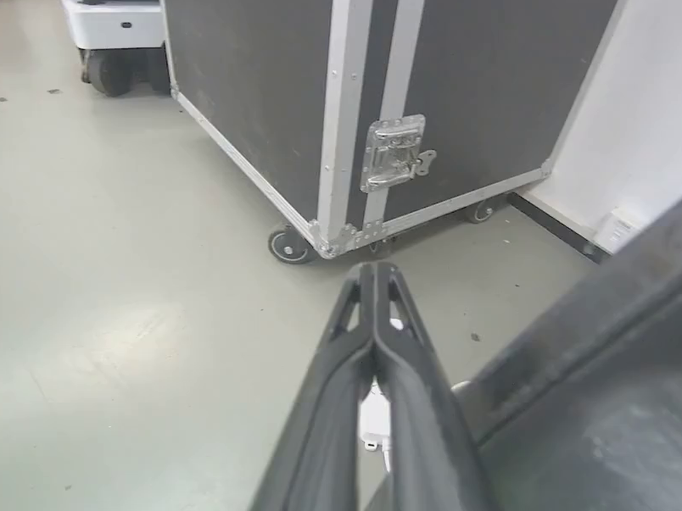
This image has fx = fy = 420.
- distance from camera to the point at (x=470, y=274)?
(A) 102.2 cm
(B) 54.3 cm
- (A) 102.2 cm
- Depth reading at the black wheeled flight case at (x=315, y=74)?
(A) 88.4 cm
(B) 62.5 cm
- (B) 62.5 cm
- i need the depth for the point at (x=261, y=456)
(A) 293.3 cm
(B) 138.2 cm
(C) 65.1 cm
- (C) 65.1 cm
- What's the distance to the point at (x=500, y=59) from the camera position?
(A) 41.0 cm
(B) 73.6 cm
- (B) 73.6 cm
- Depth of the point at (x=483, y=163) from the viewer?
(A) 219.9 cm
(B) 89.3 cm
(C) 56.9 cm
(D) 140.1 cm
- (B) 89.3 cm
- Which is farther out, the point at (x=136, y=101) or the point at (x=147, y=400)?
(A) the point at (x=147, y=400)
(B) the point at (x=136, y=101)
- (B) the point at (x=136, y=101)
